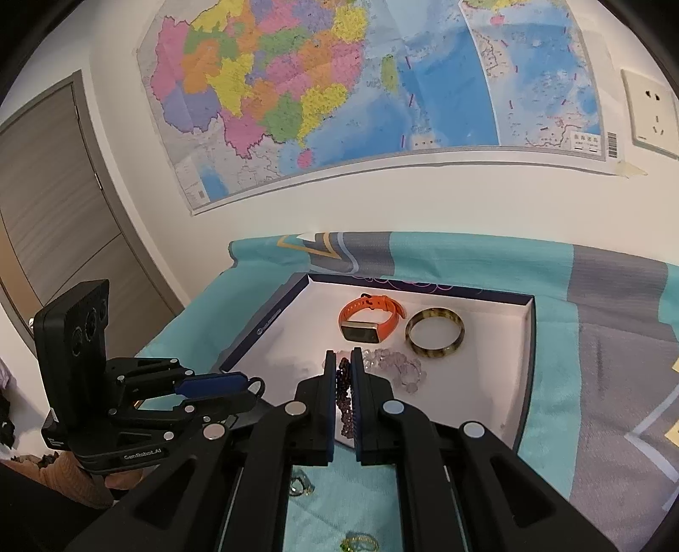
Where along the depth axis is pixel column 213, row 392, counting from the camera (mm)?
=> 179
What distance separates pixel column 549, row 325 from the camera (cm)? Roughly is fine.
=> 20
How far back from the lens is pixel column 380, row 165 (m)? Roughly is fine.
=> 0.31
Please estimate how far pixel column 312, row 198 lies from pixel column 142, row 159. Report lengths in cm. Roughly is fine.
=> 81
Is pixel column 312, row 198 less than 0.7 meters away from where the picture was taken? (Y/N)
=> Y.
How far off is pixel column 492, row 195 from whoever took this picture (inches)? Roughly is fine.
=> 10
